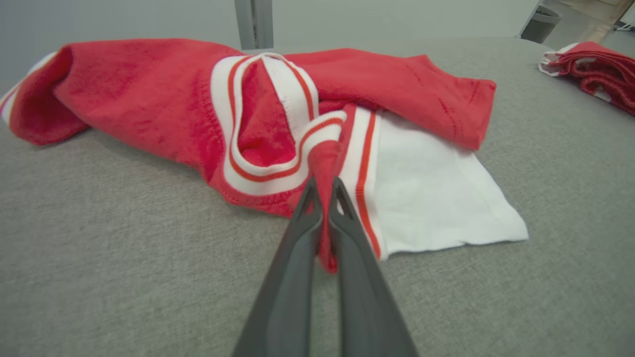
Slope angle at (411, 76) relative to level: 11 degrees
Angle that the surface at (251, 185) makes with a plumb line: 49 degrees
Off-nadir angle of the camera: 38 degrees
